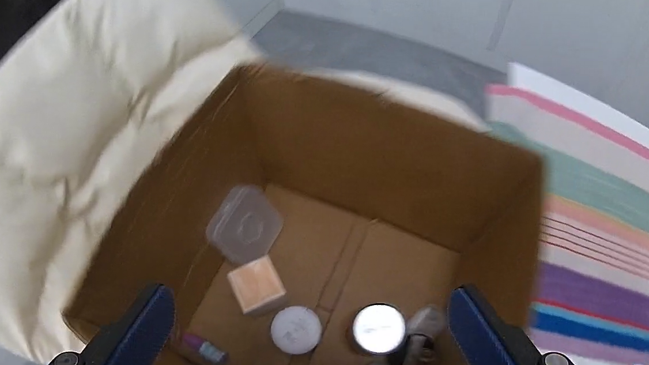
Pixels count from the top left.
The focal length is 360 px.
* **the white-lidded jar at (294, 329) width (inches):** 2.3
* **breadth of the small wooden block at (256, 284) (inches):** 2.2
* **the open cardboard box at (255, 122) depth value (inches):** 15.4
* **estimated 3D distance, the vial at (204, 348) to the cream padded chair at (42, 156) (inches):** 11.1
